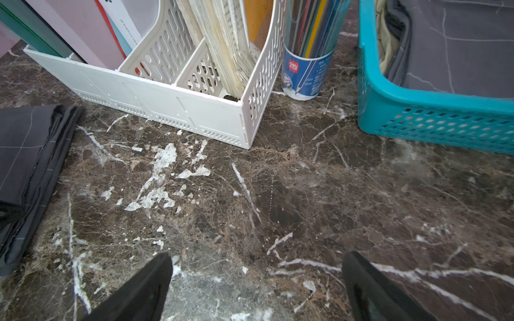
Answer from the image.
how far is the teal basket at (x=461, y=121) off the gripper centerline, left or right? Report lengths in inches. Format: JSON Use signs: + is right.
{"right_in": 8.4}
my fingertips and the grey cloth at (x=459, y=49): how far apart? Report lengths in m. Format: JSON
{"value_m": 0.337}
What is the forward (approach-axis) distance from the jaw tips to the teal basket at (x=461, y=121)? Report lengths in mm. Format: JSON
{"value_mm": 124}
